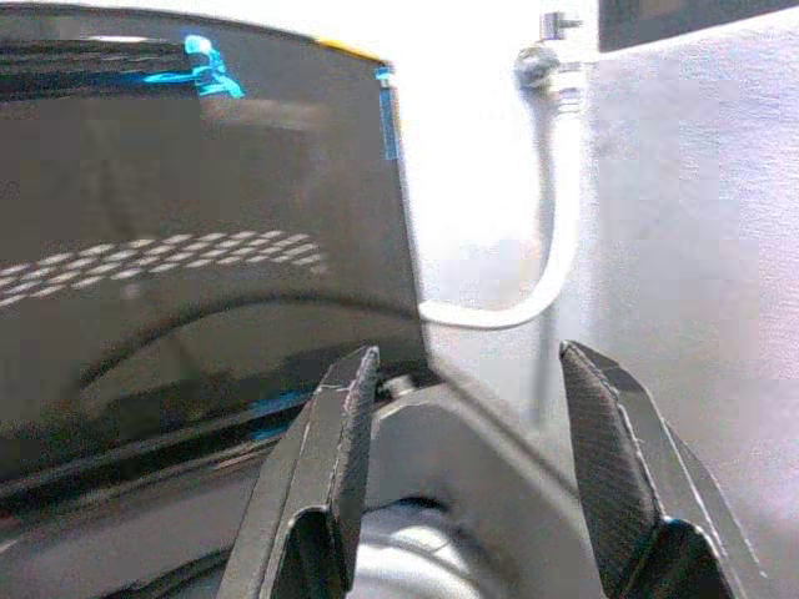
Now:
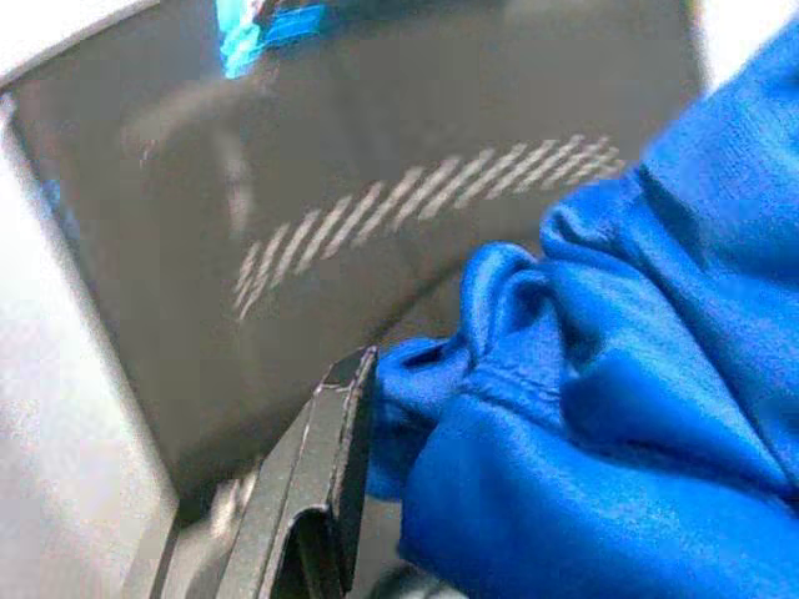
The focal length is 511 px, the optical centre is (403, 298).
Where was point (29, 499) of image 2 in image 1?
out of view
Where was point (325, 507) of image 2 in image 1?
on the gripper
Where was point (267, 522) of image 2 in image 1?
on the gripper
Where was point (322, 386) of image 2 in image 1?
on the gripper
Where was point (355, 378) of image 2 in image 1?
on the gripper
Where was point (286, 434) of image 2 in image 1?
on the gripper
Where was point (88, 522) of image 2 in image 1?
out of view
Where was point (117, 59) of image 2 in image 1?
out of view
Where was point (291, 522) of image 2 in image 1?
on the gripper
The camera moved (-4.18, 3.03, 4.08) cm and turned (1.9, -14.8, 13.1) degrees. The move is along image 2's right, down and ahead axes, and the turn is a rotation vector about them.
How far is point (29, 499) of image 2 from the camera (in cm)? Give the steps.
Match in image 1: out of view, so can't triangulate
Depth ≈ 39.3 cm
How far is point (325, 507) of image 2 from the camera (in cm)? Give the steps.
Match in image 1: it moves with the camera, so can't triangulate
Depth ≈ 7.0 cm
